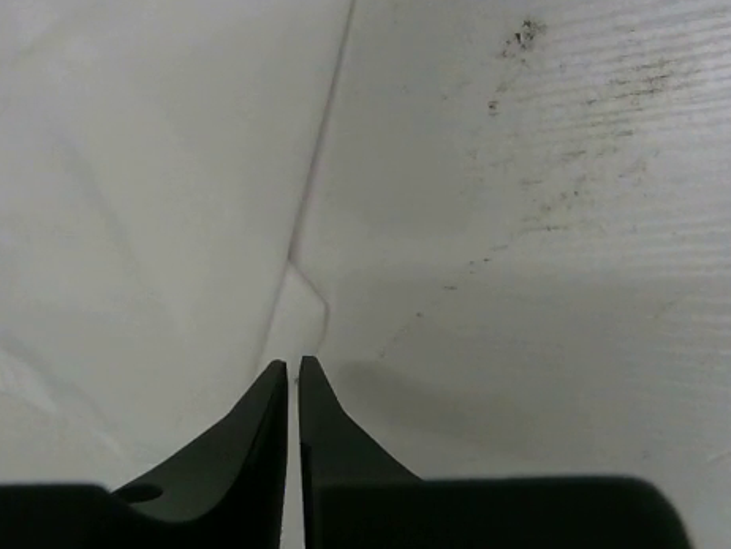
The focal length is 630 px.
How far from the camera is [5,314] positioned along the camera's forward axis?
242mm

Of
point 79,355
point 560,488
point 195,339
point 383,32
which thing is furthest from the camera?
point 79,355

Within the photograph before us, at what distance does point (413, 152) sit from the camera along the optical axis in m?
0.175

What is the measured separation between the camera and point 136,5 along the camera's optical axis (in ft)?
0.668

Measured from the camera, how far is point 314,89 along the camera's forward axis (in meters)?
0.184

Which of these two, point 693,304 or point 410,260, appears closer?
point 693,304

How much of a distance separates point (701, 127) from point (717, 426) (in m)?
0.071

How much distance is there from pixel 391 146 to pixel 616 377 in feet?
0.278

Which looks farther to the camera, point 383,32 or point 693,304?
point 383,32

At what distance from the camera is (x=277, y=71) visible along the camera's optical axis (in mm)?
187

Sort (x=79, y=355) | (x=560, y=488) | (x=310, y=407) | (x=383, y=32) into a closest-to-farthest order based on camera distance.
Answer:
(x=560, y=488)
(x=310, y=407)
(x=383, y=32)
(x=79, y=355)

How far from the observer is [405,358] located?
18.1 cm

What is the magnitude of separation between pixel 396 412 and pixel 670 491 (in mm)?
73

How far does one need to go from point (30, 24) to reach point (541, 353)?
211mm

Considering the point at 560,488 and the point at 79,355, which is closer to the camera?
the point at 560,488

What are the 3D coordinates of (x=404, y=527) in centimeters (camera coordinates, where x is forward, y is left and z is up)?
(3.2, -0.2, -1.3)

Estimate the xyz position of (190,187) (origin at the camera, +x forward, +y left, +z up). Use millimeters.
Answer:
(202, 58, 29)

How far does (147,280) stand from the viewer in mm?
213

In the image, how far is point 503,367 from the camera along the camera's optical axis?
0.171 metres

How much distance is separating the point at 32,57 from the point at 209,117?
84mm

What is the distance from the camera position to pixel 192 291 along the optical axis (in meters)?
0.206

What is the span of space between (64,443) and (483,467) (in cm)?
16.5

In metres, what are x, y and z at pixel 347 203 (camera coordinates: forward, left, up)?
(0.183, 0.006, 0.021)
